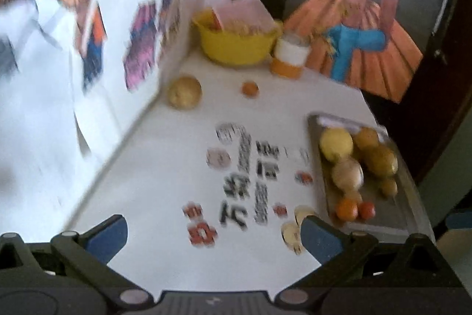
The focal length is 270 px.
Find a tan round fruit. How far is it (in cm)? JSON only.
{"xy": [185, 91], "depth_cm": 42.6}
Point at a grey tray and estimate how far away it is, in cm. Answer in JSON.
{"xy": [392, 213], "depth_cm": 34.7}
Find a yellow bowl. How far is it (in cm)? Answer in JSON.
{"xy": [238, 43], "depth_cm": 54.1}
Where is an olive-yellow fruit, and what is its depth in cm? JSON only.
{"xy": [381, 159], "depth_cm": 37.7}
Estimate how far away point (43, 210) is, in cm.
20.0
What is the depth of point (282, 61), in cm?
60.0
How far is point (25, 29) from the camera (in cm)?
12.9
